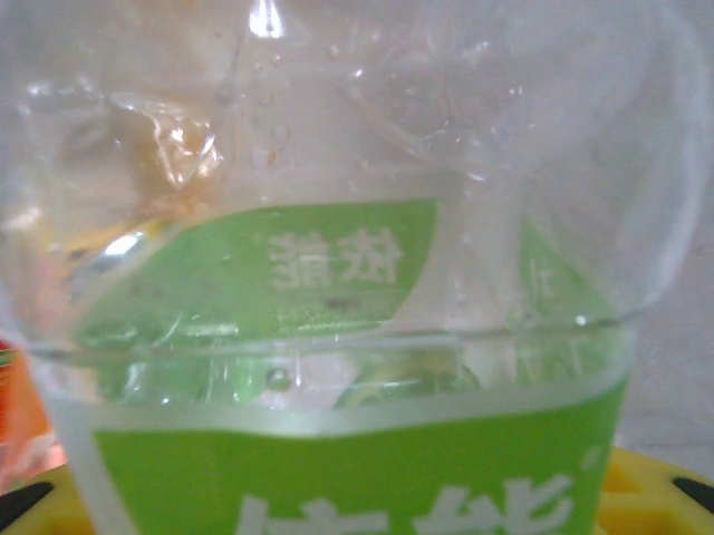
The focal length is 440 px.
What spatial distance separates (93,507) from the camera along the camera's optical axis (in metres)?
0.06

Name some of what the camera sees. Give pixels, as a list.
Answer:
- green-labelled bottle (357, 279)

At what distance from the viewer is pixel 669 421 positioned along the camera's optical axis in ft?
0.54

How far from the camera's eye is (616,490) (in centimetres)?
5.9

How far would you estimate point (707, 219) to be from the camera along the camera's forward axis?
145 mm

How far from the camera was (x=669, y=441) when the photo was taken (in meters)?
0.17

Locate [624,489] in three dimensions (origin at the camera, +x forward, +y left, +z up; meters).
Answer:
(0.059, -0.037, -0.030)

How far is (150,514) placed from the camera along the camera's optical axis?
0.06m

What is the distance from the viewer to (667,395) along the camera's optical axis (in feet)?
0.53

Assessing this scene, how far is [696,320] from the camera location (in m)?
0.15
